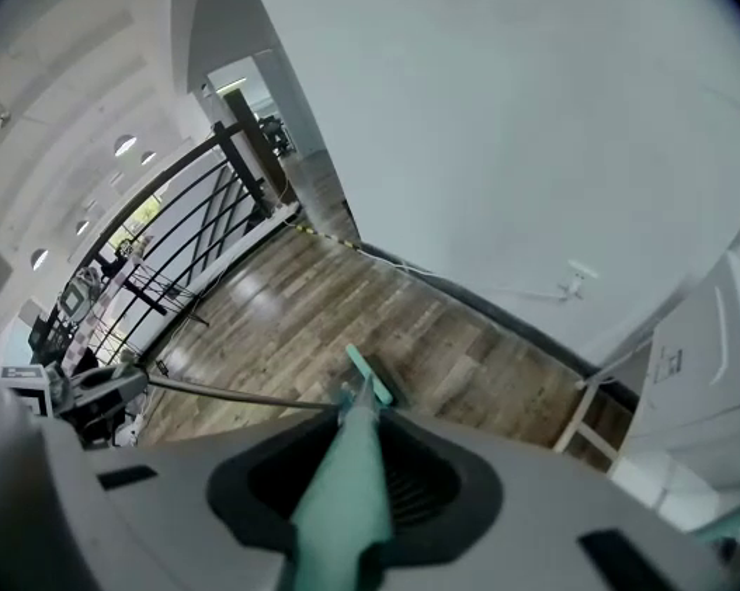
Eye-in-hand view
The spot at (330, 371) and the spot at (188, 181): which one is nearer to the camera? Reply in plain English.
Looks like the spot at (330, 371).
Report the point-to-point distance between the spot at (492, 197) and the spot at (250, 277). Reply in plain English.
Estimated: 1.67 m.
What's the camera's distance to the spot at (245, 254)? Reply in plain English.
1.78 m from the camera.
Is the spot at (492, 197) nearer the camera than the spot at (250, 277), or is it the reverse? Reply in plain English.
The nearer one is the spot at (492, 197).
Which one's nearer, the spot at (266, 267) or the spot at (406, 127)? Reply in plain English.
It's the spot at (406, 127).
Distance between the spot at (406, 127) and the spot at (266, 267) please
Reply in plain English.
About 1.43 m apart.
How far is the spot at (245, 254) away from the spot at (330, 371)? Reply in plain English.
Around 1.51 m.
